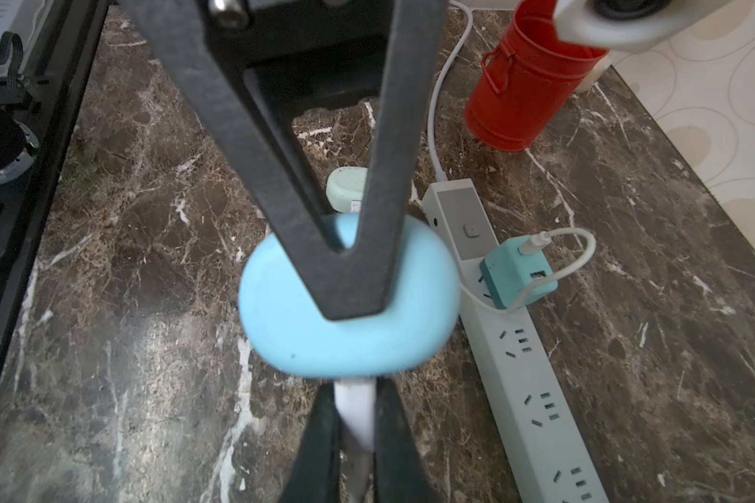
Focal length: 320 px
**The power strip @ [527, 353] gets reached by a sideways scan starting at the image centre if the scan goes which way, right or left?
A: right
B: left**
A

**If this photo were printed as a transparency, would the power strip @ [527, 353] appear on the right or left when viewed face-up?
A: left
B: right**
B

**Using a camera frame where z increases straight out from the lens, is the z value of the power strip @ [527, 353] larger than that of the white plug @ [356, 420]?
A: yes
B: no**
A

